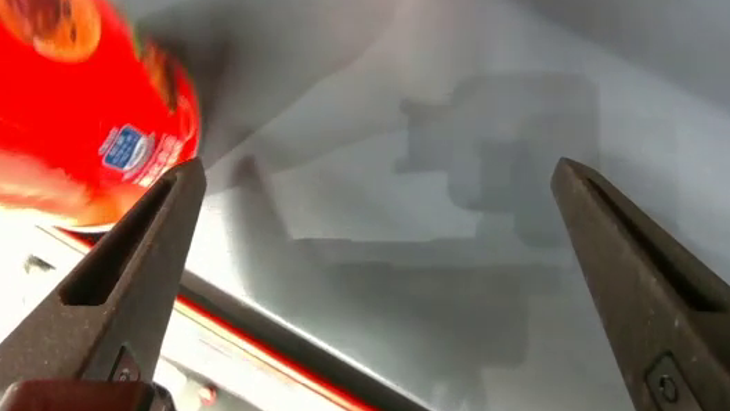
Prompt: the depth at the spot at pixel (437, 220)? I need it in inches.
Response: That's 6.1 in.

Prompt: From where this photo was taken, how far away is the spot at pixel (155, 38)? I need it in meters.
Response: I'd say 0.155 m.

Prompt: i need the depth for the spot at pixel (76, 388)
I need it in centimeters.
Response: The depth is 6.0 cm.

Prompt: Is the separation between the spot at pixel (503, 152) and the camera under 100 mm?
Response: No.

